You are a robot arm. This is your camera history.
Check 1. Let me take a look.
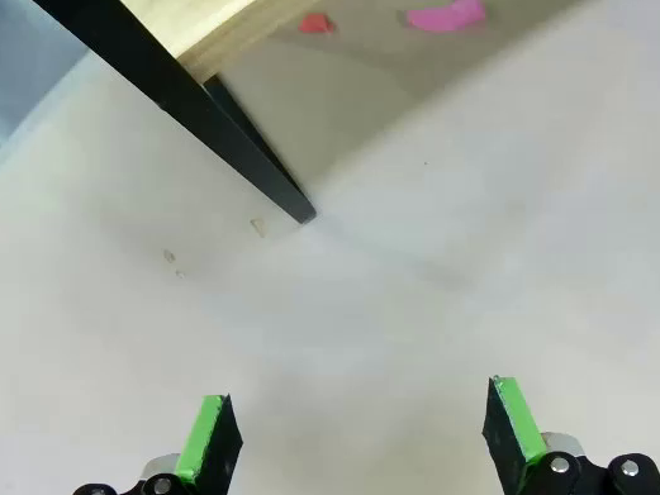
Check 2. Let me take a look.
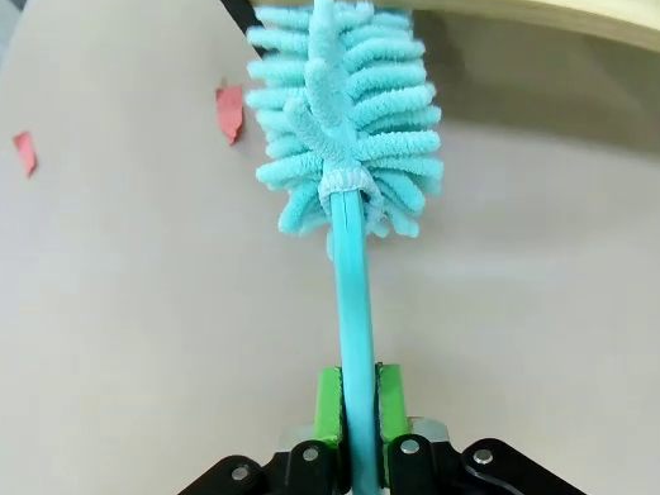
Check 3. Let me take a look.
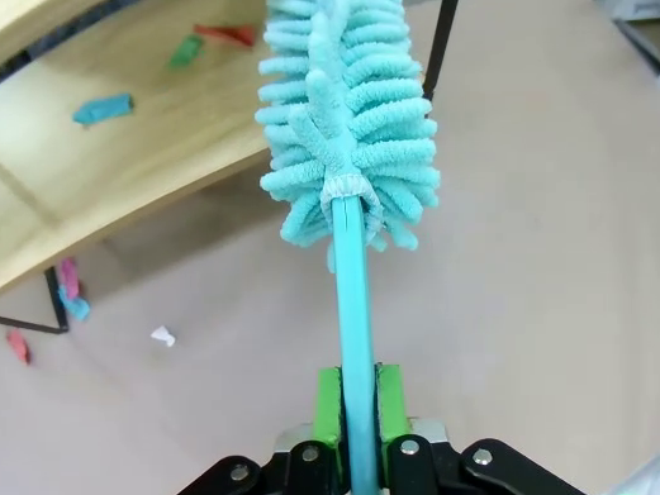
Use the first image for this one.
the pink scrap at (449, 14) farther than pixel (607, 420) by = 5 cm
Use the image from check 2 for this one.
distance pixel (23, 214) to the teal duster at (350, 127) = 37 cm
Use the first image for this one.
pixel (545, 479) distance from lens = 8 cm
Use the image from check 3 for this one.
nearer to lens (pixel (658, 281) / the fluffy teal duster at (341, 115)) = The fluffy teal duster at (341, 115)
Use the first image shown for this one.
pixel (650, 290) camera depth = 21 cm
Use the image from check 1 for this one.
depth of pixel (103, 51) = 8 cm
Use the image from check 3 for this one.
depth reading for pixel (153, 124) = 31 cm
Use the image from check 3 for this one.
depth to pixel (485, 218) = 45 cm
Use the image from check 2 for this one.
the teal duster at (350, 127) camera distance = 14 cm
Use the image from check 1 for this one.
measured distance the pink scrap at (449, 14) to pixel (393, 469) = 27 cm
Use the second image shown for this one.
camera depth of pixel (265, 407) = 30 cm
